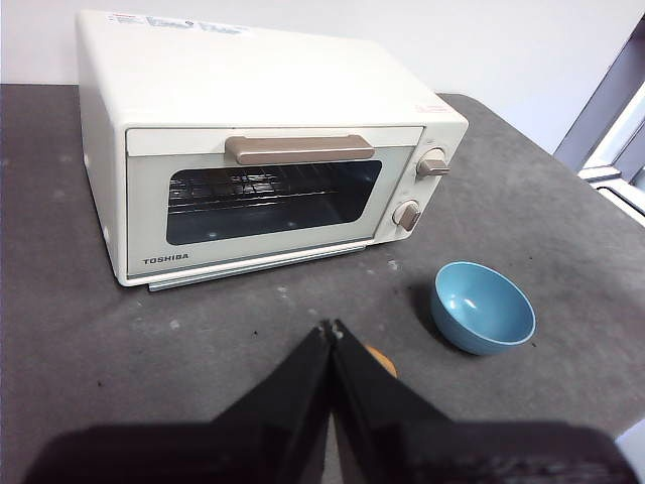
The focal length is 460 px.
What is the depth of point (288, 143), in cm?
38.8
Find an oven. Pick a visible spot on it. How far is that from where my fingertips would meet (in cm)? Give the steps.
Where the fingertips would meet: pixel (333, 352), depth ≈ 12.3 cm
Oven: pixel (261, 141), depth ≈ 38.0 cm
Forward = object depth − fingertip depth = 38.0 − 12.3 = 25.7 cm
Right of the fingertips ≈ -5.8 cm
Down from the fingertips ≈ -11.3 cm
Distance = √(forward² + right² + down²) = √(25.7² + (-5.8)² + (-11.3)²) = 28.7 cm
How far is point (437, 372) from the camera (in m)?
0.500
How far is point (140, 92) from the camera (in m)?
0.361
